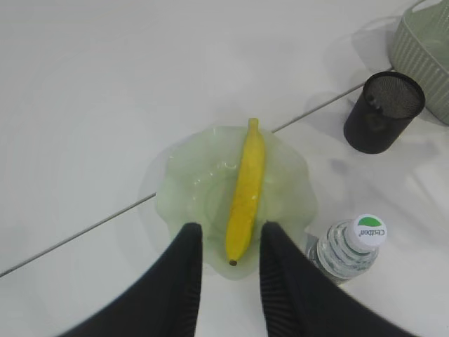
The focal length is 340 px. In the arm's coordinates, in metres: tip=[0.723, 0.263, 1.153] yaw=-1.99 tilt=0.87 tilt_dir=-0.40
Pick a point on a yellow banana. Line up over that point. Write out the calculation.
Yellow banana: pixel (248, 187)
Going straight down, the gripper lands at: (234, 320)
Offset right in the image ≈ 0.022 m
Offset up in the image ≈ 0.169 m
Image right, in the arm's axes = (cos(yaw), sin(yaw)) = (cos(-1.99), sin(-1.99)) = (-0.407, -0.913)
Image up, in the arm's axes = (-sin(yaw), cos(yaw)) = (0.913, -0.407)
Move = offset right × image right + offset up × image up = 0.022 × (-0.407, -0.913) + 0.169 × (0.913, -0.407) = (0.145, -0.089) m
Goal = tip + move = (0.723, 0.263) + (0.145, -0.089) = (0.868, 0.174) m
Length of the move = √(0.145² + (-0.089)²) = 0.170 m
Lined up already (within 0.02 m)? 0.170 ≥ 0.02, so no
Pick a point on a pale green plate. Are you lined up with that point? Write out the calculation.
Pale green plate: pixel (195, 192)
Going straight down, the gripper lands at: (234, 320)
Offset right in the image ≈ -0.057 m
Offset up in the image ≈ 0.173 m
Image right, in the arm's axes = (cos(yaw), sin(yaw)) = (cos(-1.99), sin(-1.99)) = (-0.407, -0.913)
Image up, in the arm's axes = (-sin(yaw), cos(yaw)) = (0.913, -0.407)
Move = offset right × image right + offset up × image up = -0.057 × (-0.407, -0.913) + 0.173 × (0.913, -0.407) = (0.181, -0.018) m
Goal = tip + move = (0.723, 0.263) + (0.181, -0.018) = (0.904, 0.245) m
Length of the move = √(0.181² + (-0.018)²) = 0.182 m
Lined up (within 0.02 m)? 0.182 ≥ 0.02, so no
